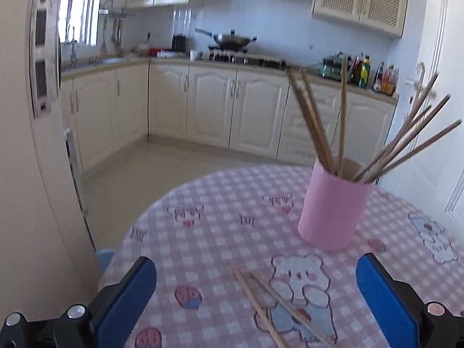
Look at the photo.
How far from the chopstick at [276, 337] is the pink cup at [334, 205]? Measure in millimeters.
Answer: About 164 millimeters, straight-line.
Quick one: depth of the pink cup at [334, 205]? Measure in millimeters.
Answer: It's roughly 298 millimeters from the lens.
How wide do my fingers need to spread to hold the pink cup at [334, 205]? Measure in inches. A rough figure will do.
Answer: I'd put it at 3 inches.
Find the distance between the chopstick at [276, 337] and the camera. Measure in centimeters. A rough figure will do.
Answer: It's roughly 21 centimeters from the lens.
